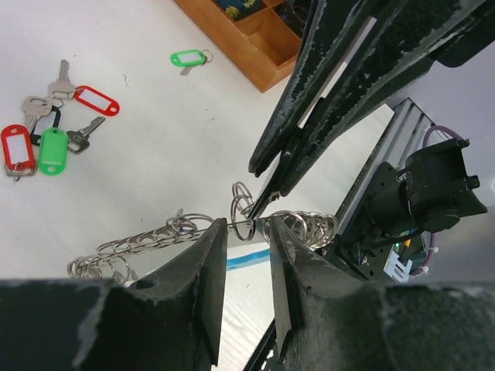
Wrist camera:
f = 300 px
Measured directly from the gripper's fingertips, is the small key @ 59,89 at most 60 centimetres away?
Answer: Yes
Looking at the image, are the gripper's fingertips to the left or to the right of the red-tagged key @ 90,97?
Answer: Right
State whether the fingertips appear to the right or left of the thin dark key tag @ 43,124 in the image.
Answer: Right
